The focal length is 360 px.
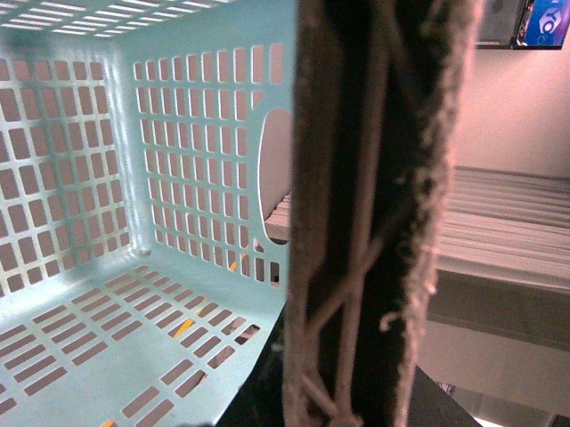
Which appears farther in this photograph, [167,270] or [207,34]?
[167,270]

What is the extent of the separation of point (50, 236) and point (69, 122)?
93 millimetres

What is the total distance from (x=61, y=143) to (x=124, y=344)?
0.163 meters

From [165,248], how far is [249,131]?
6.56 inches

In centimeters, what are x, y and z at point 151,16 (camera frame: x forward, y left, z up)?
(23.5, 8.8, 13.5)

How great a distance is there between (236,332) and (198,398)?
57 millimetres

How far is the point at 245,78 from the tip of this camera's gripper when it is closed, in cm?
18.1

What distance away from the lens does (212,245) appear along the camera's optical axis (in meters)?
0.319

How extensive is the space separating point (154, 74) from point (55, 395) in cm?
24.2

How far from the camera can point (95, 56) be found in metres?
0.279

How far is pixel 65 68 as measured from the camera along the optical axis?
0.866ft

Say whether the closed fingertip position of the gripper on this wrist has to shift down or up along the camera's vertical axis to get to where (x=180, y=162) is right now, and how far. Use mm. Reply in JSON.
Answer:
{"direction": "up", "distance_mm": 69}

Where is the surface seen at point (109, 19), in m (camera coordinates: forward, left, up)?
(0.233, 0.116, 0.132)

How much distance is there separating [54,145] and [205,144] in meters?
0.115

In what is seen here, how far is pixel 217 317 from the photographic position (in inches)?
11.33

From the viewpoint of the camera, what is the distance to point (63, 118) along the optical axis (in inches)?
10.73

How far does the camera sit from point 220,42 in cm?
23.8

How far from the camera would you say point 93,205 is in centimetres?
31.1

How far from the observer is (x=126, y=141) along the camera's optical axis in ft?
1.037

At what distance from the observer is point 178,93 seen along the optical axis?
10.95 inches

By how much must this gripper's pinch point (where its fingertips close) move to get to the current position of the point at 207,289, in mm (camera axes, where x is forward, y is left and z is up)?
(212, 76, -42)

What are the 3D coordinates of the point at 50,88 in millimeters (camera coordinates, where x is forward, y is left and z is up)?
(259, 173, 96)
